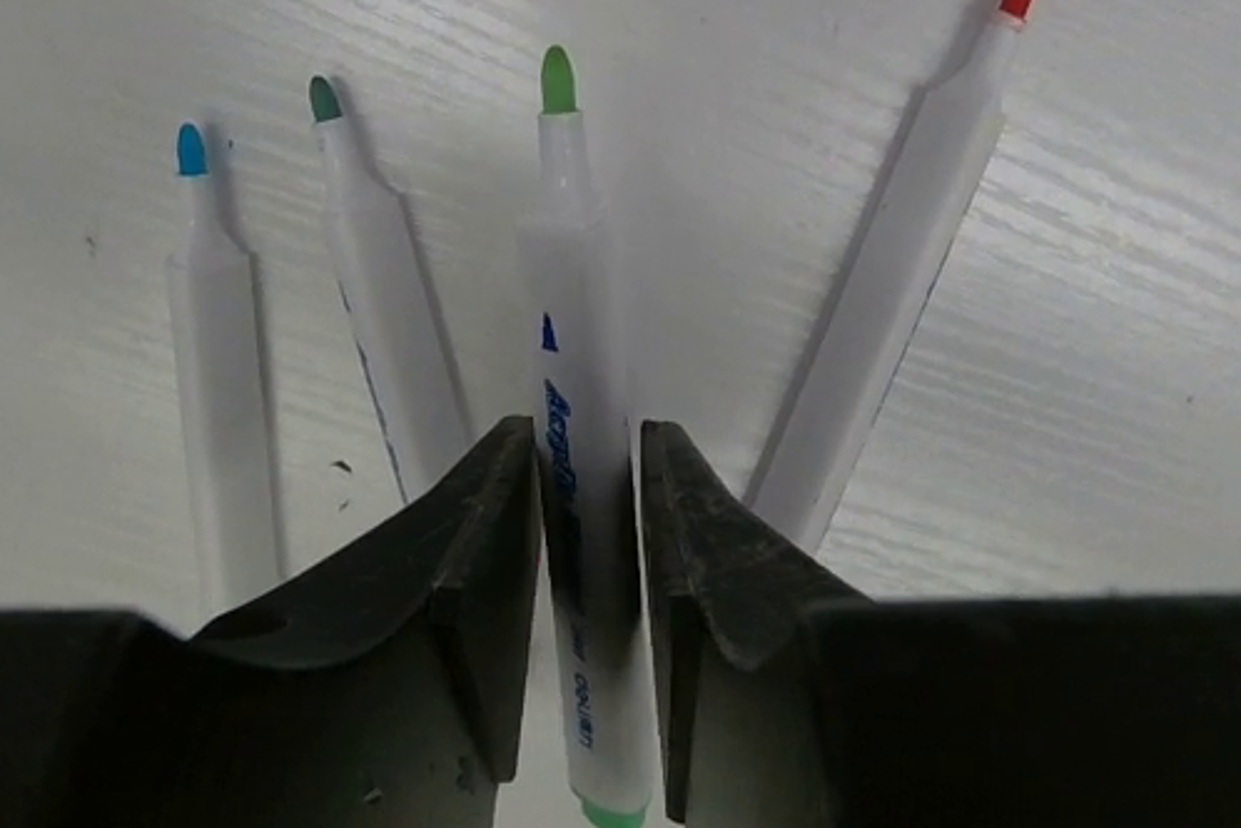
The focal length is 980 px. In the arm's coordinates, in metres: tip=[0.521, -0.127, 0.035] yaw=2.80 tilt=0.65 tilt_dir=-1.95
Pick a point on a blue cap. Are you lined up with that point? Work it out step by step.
Blue cap: pixel (190, 148)
Going straight down, the gripper lands at: (589, 437)
Error right in the picture ≈ -0.059 m
Error up in the picture ≈ 0.045 m
Picture right, in the arm's axes = (cos(yaw), sin(yaw)) = (cos(2.80), sin(2.80)) = (-0.942, 0.335)
Picture up, in the arm's axes = (-sin(yaw), cos(yaw)) = (-0.335, -0.942)
Move = error right · picture right + error up · picture up = -0.059 · (-0.942, 0.335) + 0.045 · (-0.335, -0.942) = (0.041, -0.062) m
Goal = tip + move = (0.521, -0.127) + (0.041, -0.062) = (0.562, -0.189) m
Length of the move = √(0.041² + (-0.062)²) = 0.074 m
Lined up (within 0.02 m)? 0.074 ≥ 0.02, so no
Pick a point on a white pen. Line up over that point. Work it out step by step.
White pen: pixel (865, 322)
Going straight down, the gripper lands at: (589, 437)
Error right in the picture ≈ 0.044 m
Error up in the picture ≈ 0.016 m
Picture right, in the arm's axes = (cos(yaw), sin(yaw)) = (cos(2.80), sin(2.80)) = (-0.942, 0.335)
Picture up, in the arm's axes = (-sin(yaw), cos(yaw)) = (-0.335, -0.942)
Move = error right · picture right + error up · picture up = 0.044 · (-0.942, 0.335) + 0.016 · (-0.335, -0.942) = (-0.047, 0.000) m
Goal = tip + move = (0.521, -0.127) + (-0.047, 0.000) = (0.474, -0.127) m
Length of the move = √((-0.047)² + 0.000²) = 0.047 m
Lined up already (within 0.02 m)? 0.047 ≥ 0.02, so no
